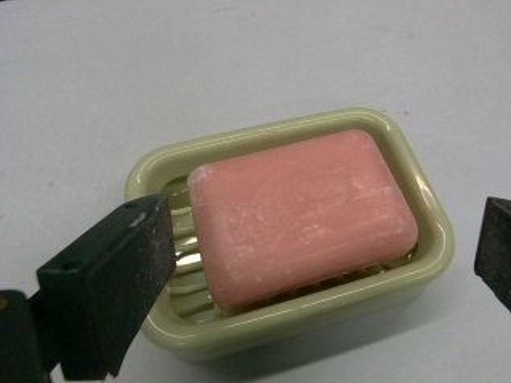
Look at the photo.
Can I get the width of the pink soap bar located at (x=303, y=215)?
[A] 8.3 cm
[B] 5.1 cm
[B]
